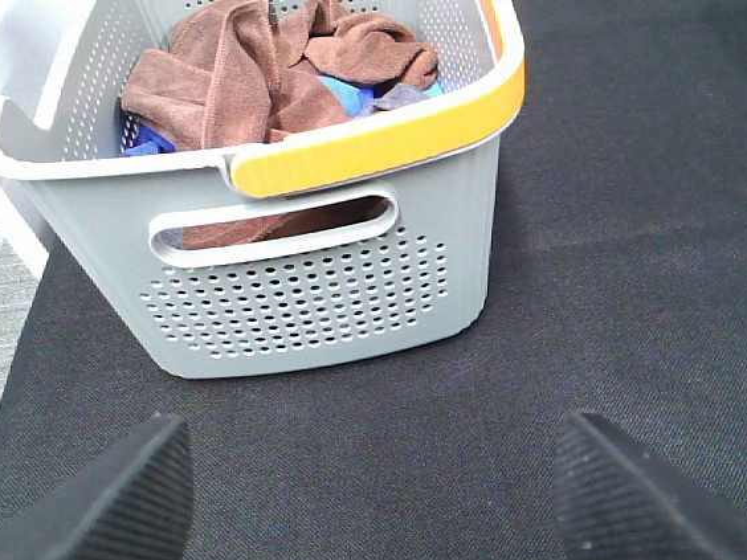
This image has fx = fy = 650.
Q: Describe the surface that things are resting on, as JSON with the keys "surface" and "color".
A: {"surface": "woven fabric", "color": "black"}
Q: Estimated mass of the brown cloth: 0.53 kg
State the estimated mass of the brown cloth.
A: The brown cloth has an estimated mass of 0.53 kg.
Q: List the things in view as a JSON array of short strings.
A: ["grey plastic basket", "yellow handle", "brown cloth", "blue cloth", "black fabric surface", "two dark gripper fingers"]
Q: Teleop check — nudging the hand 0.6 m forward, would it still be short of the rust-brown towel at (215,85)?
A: no
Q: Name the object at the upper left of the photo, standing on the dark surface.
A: A plastic laundry basket
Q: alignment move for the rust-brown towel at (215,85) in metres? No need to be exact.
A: 0.09 m to the left and 0.05 m up
